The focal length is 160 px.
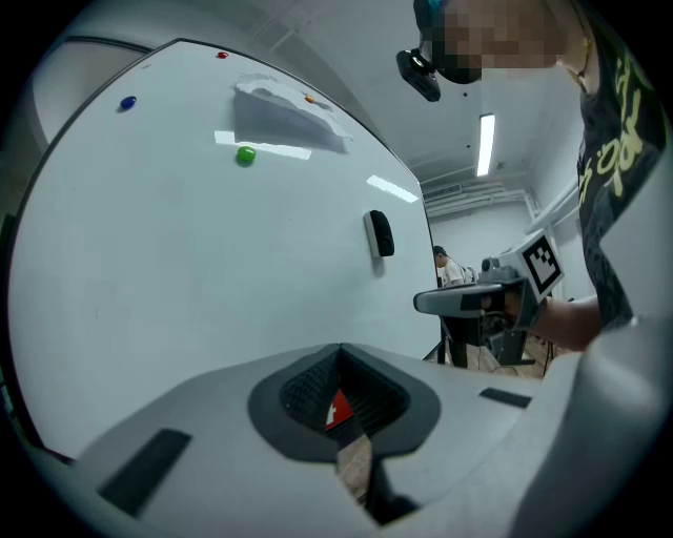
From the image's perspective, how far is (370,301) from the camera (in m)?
0.331

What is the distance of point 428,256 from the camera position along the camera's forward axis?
65.3 cm

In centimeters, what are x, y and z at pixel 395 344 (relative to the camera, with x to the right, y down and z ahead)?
(15.4, 19.6, 37.0)

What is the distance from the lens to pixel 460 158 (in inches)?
93.27

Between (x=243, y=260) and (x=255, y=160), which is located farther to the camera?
(x=255, y=160)

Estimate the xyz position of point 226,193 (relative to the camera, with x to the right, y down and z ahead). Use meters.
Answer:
(-0.149, -0.102, 0.179)

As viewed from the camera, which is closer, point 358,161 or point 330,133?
point 330,133

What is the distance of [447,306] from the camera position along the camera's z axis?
0.151 metres

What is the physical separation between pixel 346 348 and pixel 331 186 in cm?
31.6

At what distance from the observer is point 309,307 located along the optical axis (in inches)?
9.27

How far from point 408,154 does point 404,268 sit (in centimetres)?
328.0

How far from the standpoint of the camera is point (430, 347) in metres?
0.536

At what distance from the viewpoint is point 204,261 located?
154 millimetres

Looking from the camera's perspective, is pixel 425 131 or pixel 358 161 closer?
pixel 358 161

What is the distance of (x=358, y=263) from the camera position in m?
0.326

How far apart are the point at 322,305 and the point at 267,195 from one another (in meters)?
0.193

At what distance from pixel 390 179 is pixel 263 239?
540 millimetres
